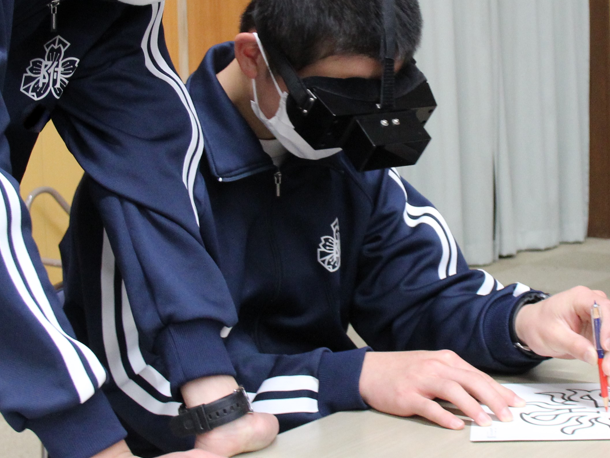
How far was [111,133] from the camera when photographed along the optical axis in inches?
45.4

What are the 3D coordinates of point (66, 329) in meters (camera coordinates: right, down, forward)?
(-0.19, 0.08, 0.90)

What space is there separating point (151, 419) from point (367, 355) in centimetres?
26

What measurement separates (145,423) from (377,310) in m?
0.38

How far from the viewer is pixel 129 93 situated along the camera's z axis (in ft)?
3.79

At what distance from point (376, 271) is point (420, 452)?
462 millimetres

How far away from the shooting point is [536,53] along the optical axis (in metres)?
5.52

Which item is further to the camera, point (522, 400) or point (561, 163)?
point (561, 163)

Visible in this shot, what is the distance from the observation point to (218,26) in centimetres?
393

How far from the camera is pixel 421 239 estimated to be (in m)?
1.51

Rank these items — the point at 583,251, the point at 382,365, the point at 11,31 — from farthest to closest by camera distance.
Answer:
1. the point at 583,251
2. the point at 382,365
3. the point at 11,31

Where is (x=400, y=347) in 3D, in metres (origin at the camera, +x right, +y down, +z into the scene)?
(0.13, 0.16, 1.50)

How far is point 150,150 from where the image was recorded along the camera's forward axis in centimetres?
116

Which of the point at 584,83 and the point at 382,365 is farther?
the point at 584,83

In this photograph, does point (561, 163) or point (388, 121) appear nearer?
point (388, 121)

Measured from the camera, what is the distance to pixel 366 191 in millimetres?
1479

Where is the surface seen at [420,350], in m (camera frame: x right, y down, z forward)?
(0.14, 0.14, 1.30)

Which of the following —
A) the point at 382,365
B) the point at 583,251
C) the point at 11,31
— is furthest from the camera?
the point at 583,251

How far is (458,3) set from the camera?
5.10 m

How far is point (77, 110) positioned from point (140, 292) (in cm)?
20

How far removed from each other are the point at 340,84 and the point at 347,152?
0.28 feet

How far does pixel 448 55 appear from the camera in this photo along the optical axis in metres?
4.97

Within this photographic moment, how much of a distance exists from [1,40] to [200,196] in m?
0.40
